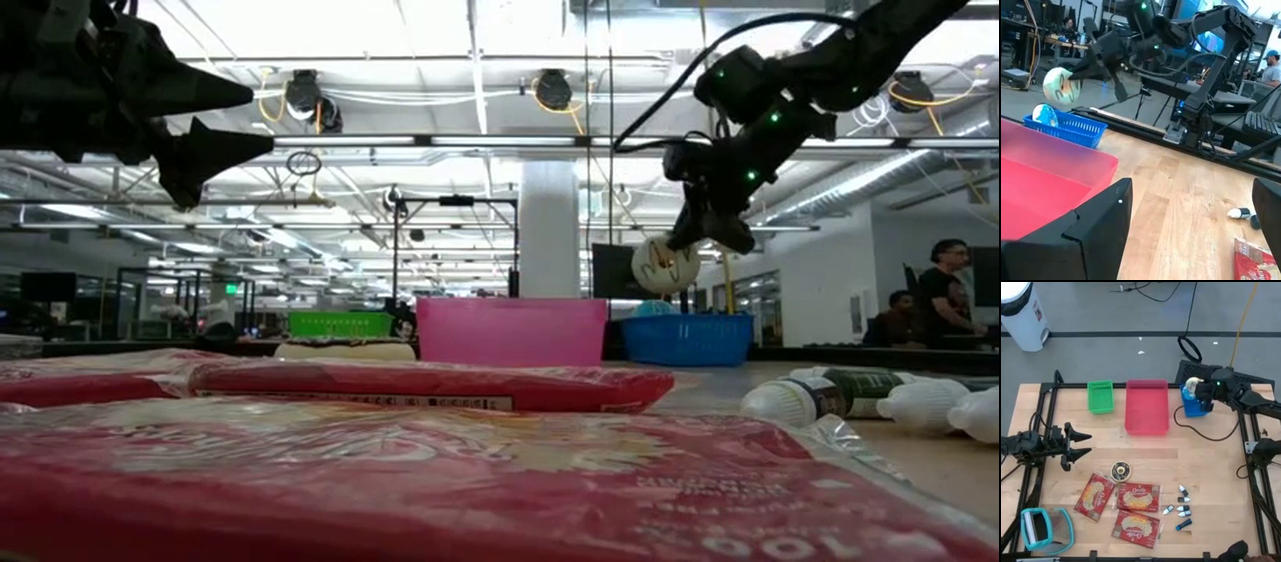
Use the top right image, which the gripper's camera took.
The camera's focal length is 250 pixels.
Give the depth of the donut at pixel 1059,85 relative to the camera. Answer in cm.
50.3
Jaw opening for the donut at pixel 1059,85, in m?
0.072
